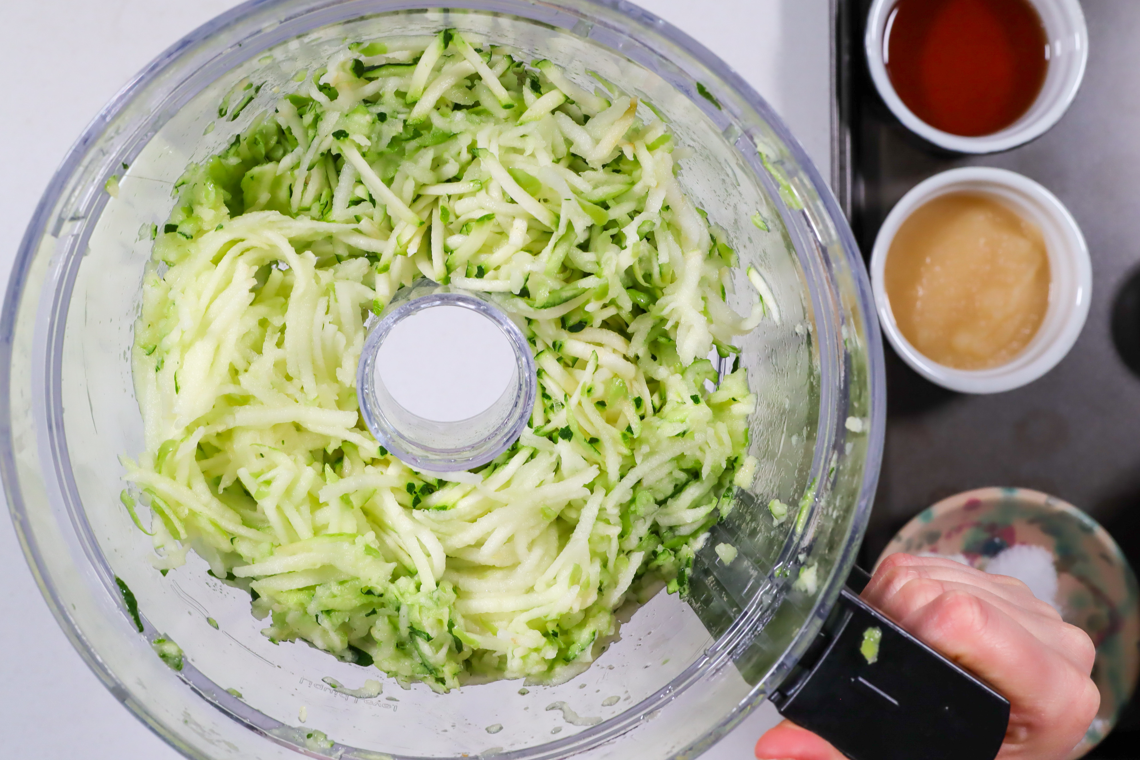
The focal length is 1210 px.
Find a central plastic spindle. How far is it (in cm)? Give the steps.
Pixel: (446, 380)
Edges: (419, 281), (469, 468)
Size in the image = √((469 - 419)² + (468 - 281)²) = 194 px
Real size ≈ 4.9 cm
Depth = focal length × real size / size in the image = 1210 × 4.9 / 194 = 30.6 cm
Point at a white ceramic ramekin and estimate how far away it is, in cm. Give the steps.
Pixel: (1060, 276)
Edges: (978, 166), (1019, 385)
Size in the image = √((1019 - 978)² + (385 - 166)²) = 223 px
Real size ≈ 6.5 cm
Depth = focal length × real size / size in the image = 1210 × 6.5 / 223 = 35.3 cm
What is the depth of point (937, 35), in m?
0.38
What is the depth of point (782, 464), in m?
0.28
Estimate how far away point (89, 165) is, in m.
0.26
